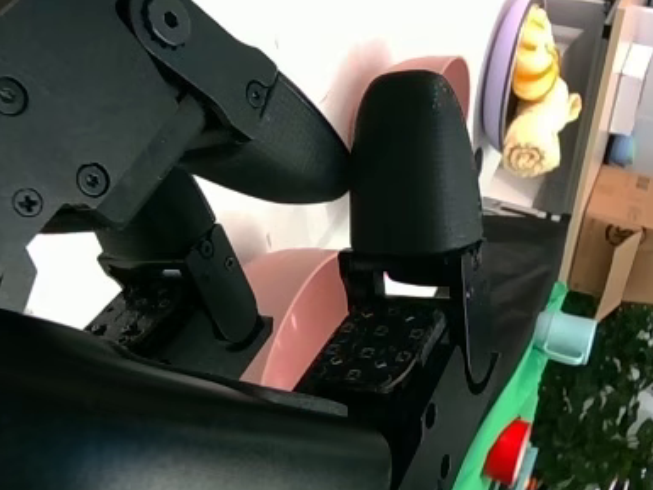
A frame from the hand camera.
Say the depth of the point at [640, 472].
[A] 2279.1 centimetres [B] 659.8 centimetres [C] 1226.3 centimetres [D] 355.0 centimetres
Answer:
D
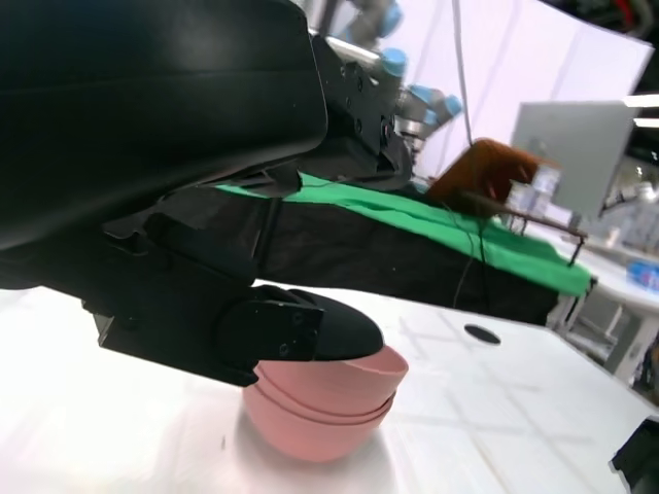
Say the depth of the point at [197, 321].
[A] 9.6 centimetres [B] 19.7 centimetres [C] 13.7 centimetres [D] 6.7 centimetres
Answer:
A
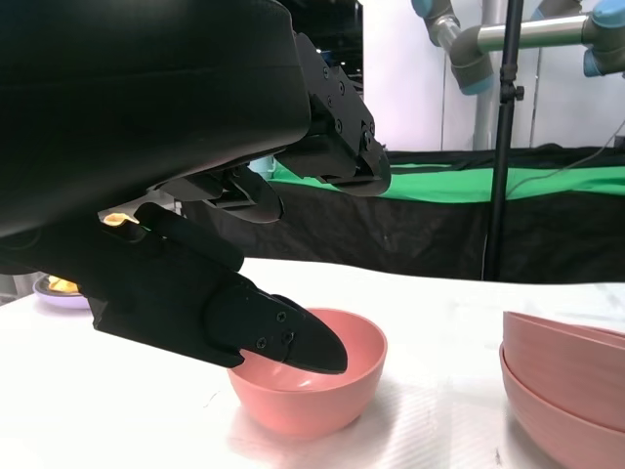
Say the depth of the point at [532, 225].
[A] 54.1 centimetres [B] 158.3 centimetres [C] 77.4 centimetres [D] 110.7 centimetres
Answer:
C
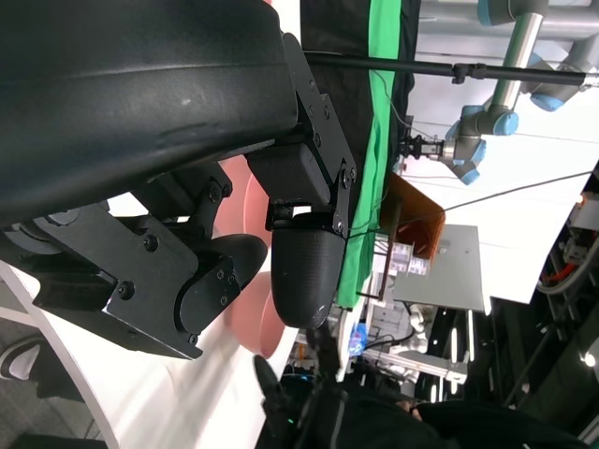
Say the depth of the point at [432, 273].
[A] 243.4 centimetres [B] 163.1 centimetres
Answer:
B
